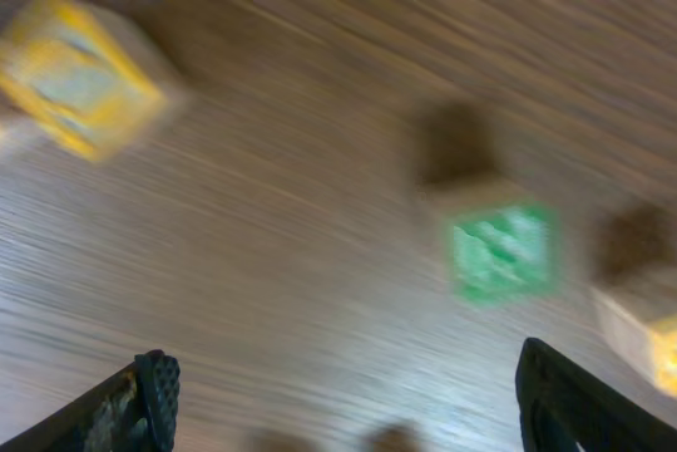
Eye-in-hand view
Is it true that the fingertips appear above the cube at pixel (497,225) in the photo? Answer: No.
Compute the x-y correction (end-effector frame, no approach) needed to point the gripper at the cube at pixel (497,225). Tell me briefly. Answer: It needs 5.3 centimetres to the right and 1.5 centimetres up.
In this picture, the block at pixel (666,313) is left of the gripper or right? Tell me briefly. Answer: Hmm, right.
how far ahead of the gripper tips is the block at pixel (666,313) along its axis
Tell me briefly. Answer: Still 4.5 centimetres.
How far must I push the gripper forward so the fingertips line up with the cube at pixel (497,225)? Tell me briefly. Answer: About 4.7 centimetres.
